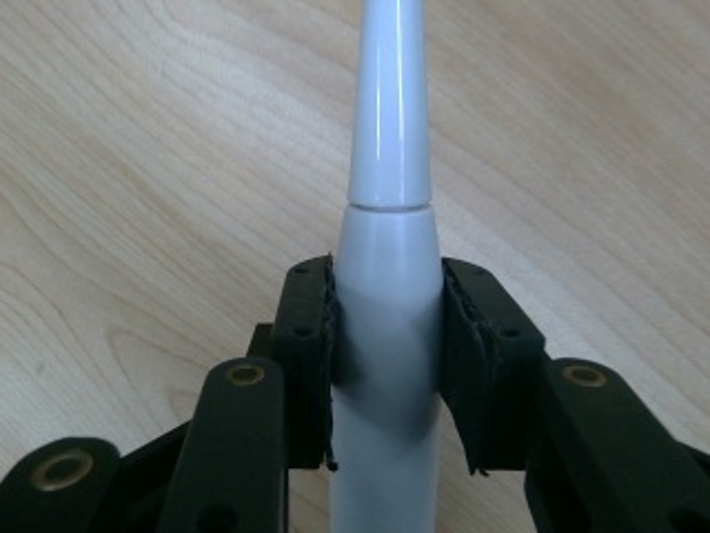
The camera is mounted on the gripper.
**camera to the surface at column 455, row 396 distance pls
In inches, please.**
3.5

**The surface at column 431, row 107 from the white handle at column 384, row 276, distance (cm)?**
9.3

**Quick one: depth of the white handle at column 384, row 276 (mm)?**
85

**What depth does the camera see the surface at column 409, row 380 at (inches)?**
3.6

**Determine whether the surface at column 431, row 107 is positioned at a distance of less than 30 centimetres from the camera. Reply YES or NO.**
YES

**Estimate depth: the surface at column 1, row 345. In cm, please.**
15.7

